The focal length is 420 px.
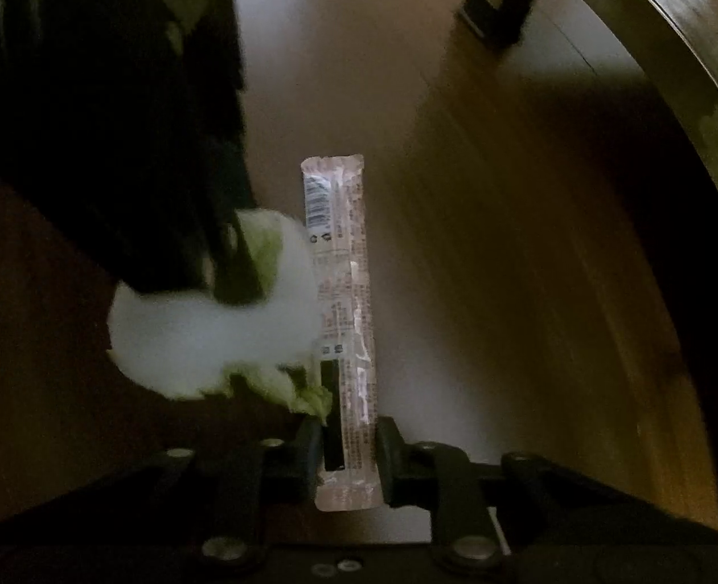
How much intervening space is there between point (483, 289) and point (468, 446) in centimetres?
8.0

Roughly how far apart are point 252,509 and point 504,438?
0.165 m

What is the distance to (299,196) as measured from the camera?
0.705ft

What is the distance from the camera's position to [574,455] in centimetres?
19.7

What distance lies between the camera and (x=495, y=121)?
0.242 metres

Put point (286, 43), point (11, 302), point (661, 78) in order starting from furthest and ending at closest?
point (286, 43)
point (11, 302)
point (661, 78)

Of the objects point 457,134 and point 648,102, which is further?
point 648,102

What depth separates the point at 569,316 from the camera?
0.706 feet

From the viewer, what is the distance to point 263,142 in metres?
0.221

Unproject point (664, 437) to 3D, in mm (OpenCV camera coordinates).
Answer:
(194, 87, 205)

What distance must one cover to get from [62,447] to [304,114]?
0.740ft

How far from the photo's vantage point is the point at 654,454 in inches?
7.95

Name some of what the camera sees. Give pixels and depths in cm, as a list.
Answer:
- table leg [503,13]: 24.4 cm
- barcode [318,204]: 17.6 cm

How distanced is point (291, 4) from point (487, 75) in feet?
0.479

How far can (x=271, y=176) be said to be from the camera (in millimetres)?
216

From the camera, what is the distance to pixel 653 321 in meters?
0.222

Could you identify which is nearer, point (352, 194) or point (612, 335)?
point (352, 194)

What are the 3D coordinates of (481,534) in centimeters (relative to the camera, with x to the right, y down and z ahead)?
(2.0, 3.8, 5.8)
